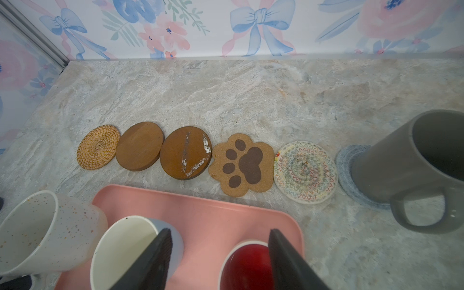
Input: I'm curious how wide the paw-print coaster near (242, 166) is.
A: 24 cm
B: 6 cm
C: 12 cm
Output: C
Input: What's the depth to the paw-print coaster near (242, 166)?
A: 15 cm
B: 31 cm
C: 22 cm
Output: B
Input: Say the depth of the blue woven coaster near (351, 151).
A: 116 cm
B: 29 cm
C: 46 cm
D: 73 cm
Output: B
